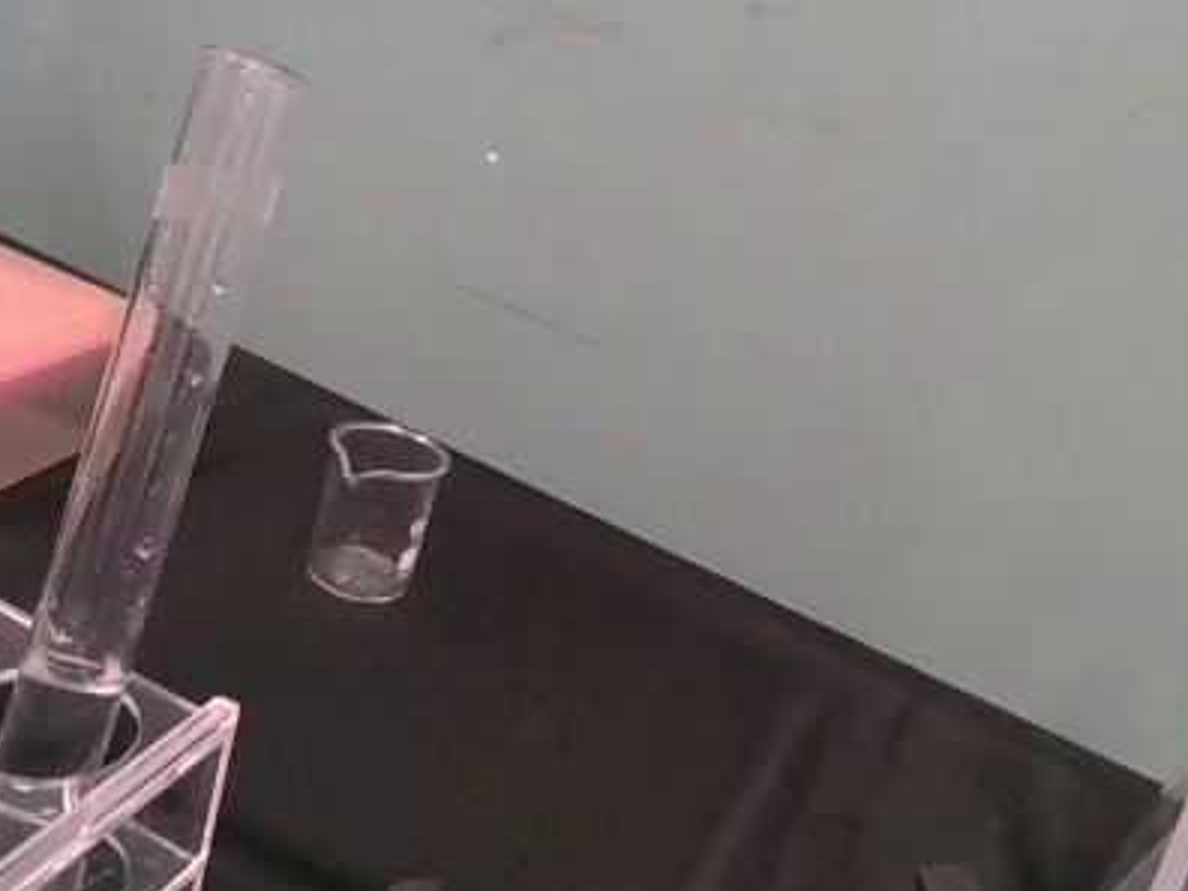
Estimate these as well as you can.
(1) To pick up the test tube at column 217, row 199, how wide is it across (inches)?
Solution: I'd estimate 0.6 inches.
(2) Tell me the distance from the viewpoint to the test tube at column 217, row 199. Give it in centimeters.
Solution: Close to 18.5 centimeters.
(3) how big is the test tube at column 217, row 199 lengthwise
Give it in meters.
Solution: It comes to about 0.120 meters.
